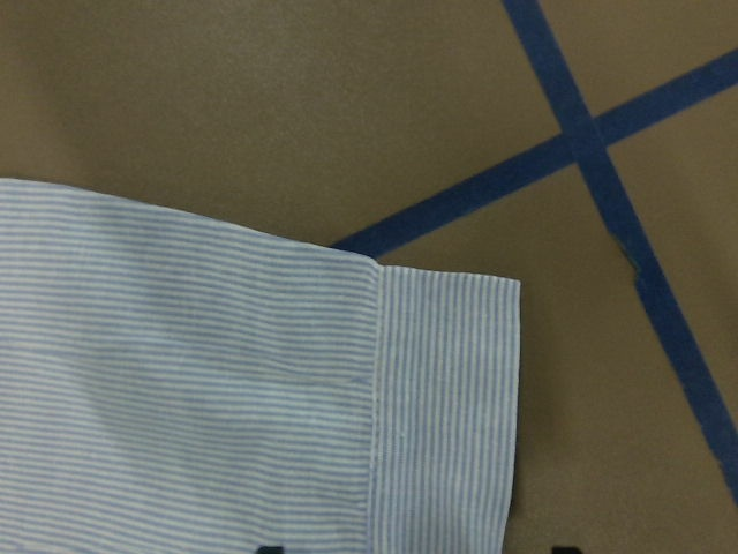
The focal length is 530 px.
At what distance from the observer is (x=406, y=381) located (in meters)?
0.165

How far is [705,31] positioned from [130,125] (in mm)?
185

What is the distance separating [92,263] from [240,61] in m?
0.080

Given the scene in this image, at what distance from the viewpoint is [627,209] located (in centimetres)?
16.7

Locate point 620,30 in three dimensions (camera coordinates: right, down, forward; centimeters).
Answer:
(7.9, -7.7, 16.7)

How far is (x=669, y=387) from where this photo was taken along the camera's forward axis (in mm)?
169

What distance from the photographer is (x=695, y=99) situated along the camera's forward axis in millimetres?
167

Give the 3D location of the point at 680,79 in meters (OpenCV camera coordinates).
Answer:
(0.097, -0.062, 0.167)

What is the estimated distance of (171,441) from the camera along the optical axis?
0.552 ft

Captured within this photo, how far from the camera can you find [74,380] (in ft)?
0.556

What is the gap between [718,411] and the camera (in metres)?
0.169

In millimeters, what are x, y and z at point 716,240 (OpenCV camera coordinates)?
(109, -11, 168)

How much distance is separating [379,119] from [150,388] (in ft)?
0.367

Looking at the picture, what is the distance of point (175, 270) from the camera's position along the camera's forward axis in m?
0.168

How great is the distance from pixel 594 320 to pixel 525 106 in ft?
0.233

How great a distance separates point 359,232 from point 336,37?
0.205ft

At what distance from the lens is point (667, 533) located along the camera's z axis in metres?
0.171

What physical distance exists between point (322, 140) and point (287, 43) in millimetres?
33
